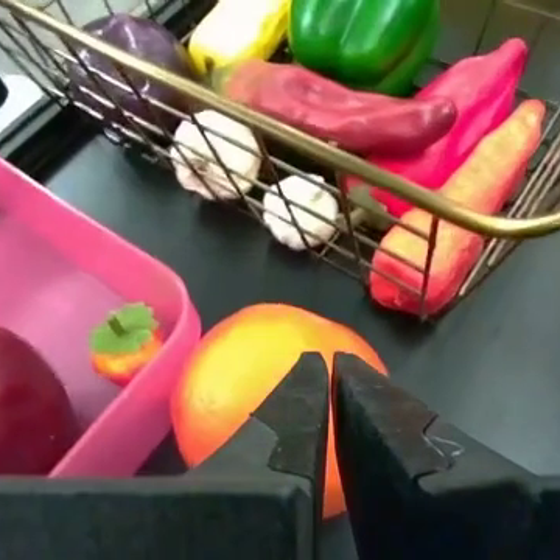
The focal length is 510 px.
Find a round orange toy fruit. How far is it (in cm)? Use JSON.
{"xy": [249, 350], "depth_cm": 15.8}
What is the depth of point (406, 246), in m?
0.21
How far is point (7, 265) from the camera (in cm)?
26.4
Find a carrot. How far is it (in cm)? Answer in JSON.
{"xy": [484, 181], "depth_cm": 22.5}
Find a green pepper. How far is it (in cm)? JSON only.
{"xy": [363, 41], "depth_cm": 23.4}
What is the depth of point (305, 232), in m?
0.23
